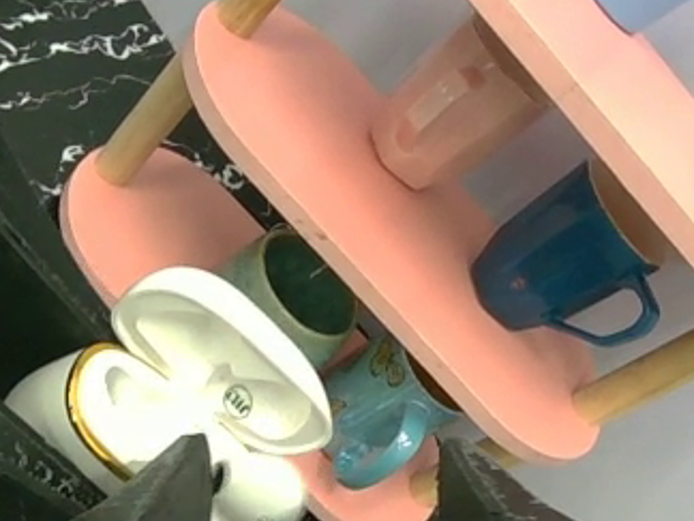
depth reading for the surface at (414,397): 22.7 inches.
depth reading for the surface at (414,16): 27.8 inches.
depth reading for the surface at (356,341): 25.6 inches.
depth reading for the surface at (388,264): 20.9 inches.
depth reading for the surface at (420,39): 27.9 inches.
depth reading for the surface at (170,97): 23.0 inches.
viewer distance to the surface at (11,322): 5.8 inches.
